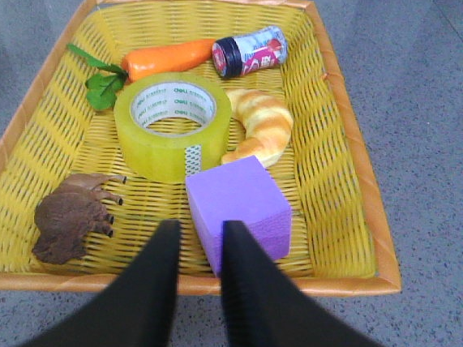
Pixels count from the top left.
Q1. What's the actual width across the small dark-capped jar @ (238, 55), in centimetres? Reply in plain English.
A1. About 4.2 cm across.

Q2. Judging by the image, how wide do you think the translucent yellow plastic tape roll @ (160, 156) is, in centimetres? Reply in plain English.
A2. Maybe 9.9 cm.

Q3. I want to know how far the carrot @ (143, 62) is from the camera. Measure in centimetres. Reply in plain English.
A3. 43.8 cm or so.

